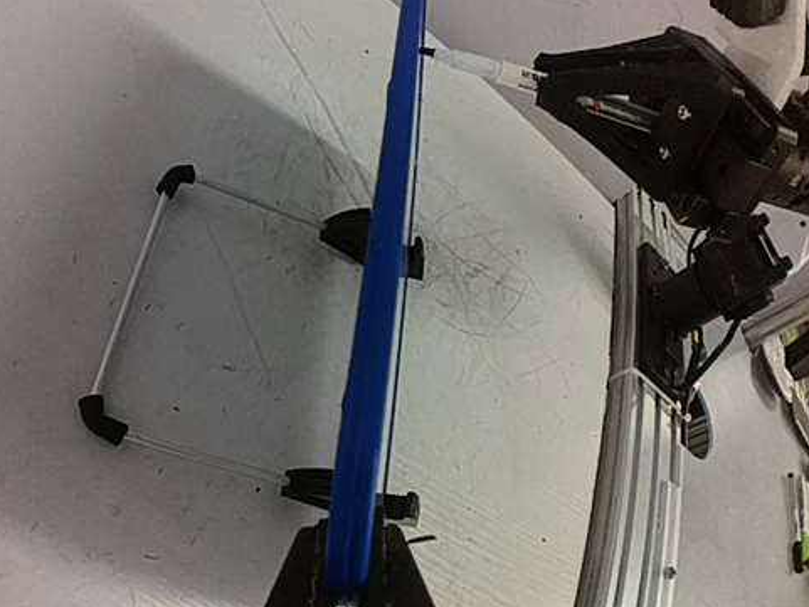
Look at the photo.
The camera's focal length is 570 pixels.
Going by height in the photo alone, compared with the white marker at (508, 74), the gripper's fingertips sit lower.
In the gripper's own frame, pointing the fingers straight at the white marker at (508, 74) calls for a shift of 3 inches right and 2 inches up.
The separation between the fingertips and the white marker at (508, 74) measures 8 inches.
